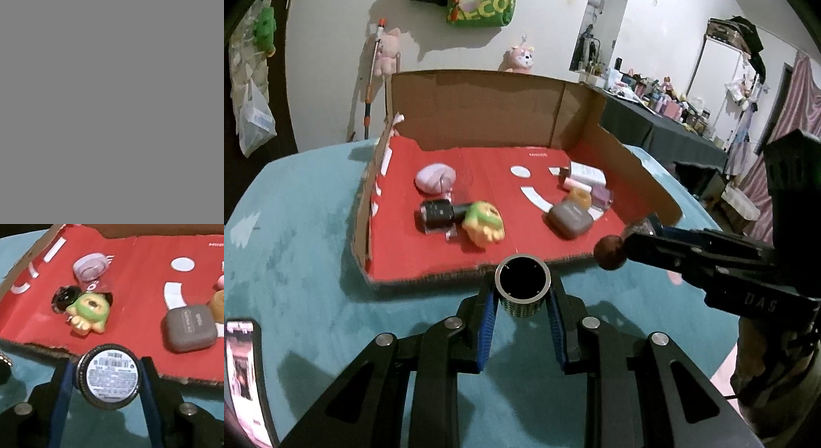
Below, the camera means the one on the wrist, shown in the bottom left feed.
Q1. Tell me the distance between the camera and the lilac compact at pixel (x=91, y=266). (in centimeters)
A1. 34

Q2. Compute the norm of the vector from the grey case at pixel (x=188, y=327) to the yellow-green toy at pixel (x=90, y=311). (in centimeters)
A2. 10

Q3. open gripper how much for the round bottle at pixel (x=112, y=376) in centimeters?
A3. 3

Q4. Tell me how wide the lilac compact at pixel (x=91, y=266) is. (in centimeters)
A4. 5

